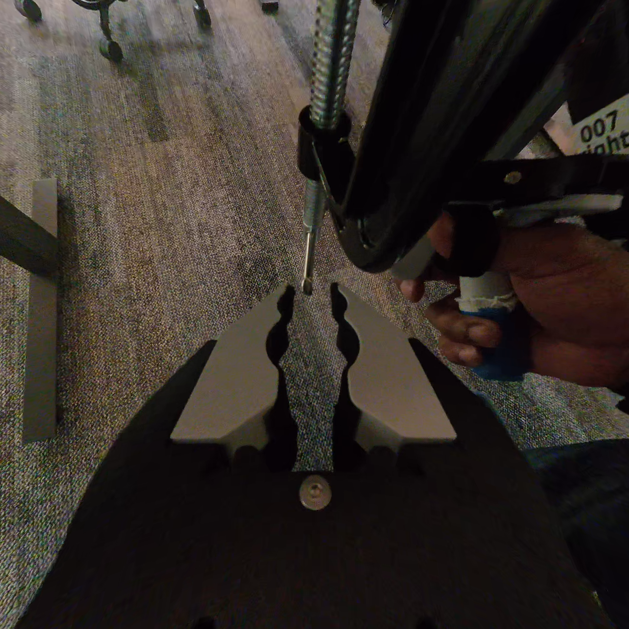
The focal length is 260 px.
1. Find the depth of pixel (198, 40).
1085 mm
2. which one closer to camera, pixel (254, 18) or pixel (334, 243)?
pixel (334, 243)
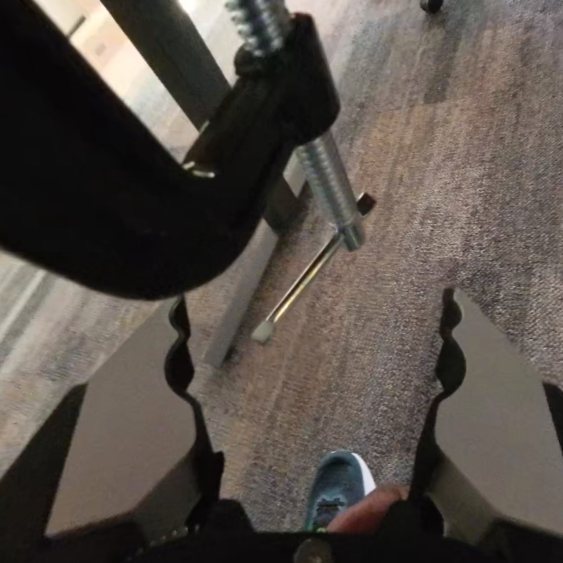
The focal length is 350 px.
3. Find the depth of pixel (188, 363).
107 mm
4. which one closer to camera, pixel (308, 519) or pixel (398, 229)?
pixel (308, 519)
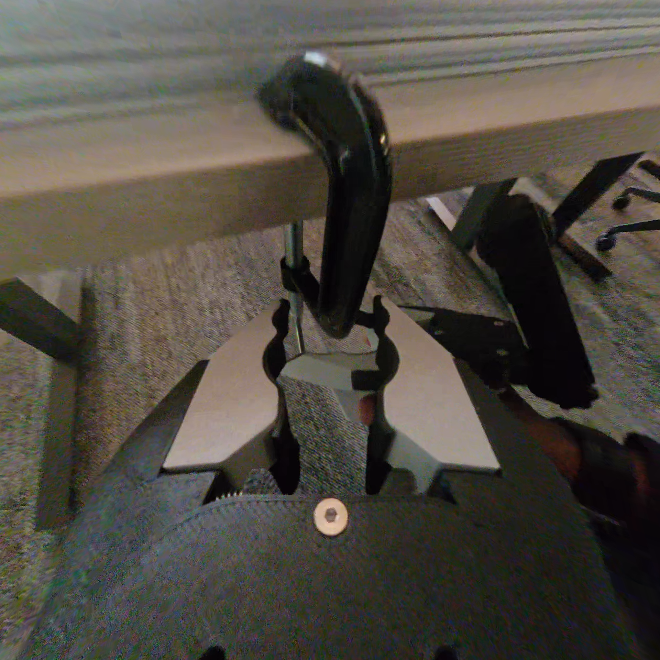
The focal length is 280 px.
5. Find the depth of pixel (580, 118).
138 mm
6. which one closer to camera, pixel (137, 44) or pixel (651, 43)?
pixel (137, 44)
